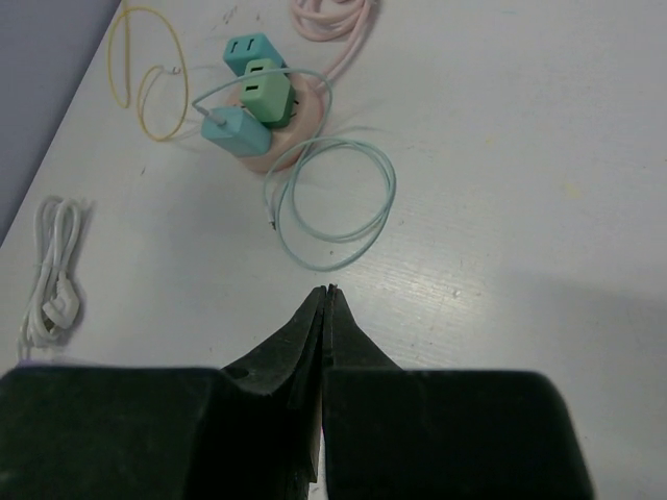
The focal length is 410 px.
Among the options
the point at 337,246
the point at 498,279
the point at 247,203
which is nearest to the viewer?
the point at 498,279

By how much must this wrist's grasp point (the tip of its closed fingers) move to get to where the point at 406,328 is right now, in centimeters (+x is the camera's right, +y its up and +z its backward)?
(5.4, -4.1, -15.3)

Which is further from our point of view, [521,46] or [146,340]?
[146,340]

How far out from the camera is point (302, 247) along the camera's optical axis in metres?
0.36

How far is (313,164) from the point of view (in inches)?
14.99

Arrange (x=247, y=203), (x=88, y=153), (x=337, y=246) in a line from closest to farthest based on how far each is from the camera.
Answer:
(x=337, y=246) → (x=247, y=203) → (x=88, y=153)

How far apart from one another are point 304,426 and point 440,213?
0.933 ft

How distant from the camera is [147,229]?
449 mm

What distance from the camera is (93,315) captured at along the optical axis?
0.45 m

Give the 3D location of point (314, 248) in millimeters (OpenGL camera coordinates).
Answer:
(-24, 0, -355)

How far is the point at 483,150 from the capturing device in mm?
317

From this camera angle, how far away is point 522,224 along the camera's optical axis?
0.29 m

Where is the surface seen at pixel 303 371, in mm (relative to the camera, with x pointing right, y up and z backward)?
(-7, -23, -77)

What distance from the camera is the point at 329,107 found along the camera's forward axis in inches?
15.41

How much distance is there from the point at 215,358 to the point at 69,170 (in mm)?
374

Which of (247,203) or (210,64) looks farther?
(210,64)

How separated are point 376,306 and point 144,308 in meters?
0.25

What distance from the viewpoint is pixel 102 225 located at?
48.3 centimetres

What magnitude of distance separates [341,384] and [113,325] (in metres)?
0.47

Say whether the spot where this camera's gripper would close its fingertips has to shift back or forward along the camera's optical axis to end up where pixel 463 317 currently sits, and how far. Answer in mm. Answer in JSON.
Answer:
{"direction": "forward", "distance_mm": 139}

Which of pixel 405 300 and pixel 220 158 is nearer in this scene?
pixel 405 300

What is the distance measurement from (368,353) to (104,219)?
494 millimetres

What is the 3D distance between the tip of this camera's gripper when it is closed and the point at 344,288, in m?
0.18

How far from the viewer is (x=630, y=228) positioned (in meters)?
0.26

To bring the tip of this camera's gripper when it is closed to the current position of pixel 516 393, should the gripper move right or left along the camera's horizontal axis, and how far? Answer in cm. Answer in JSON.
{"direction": "right", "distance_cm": 1.9}

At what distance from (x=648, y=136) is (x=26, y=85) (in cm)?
71.2

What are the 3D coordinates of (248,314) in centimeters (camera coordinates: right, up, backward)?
(-8.3, -5.9, -36.3)
